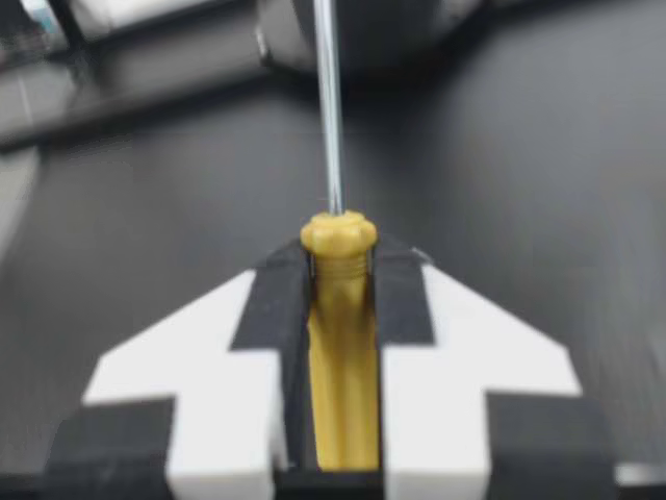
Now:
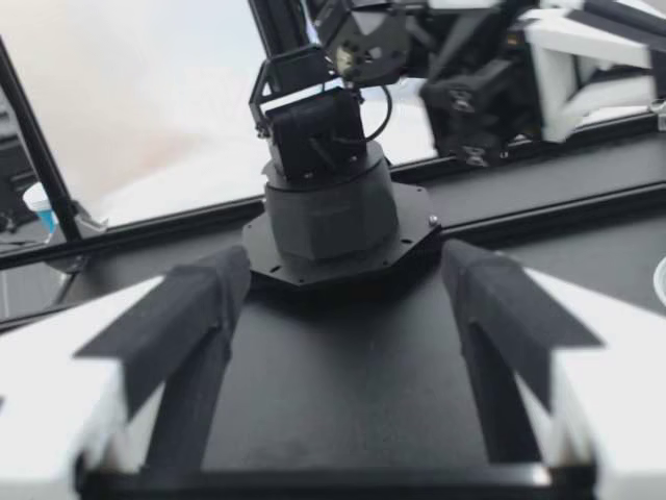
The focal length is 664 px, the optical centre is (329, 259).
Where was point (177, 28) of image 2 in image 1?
out of view
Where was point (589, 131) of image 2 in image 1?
out of view
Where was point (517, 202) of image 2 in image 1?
out of view
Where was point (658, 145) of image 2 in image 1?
out of view
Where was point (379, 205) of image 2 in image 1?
out of view
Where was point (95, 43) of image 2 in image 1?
out of view
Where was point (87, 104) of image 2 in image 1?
out of view
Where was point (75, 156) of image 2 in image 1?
out of view
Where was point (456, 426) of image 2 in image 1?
[516, 229]
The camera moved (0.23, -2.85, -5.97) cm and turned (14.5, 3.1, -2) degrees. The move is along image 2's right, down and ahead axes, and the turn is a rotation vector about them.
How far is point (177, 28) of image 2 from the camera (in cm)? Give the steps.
Same point in image 1: out of view, so can't triangulate
Depth ≈ 76.1 cm
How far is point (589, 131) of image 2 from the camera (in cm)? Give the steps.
Same point in image 1: out of view, so can't triangulate
Depth ≈ 80.9 cm
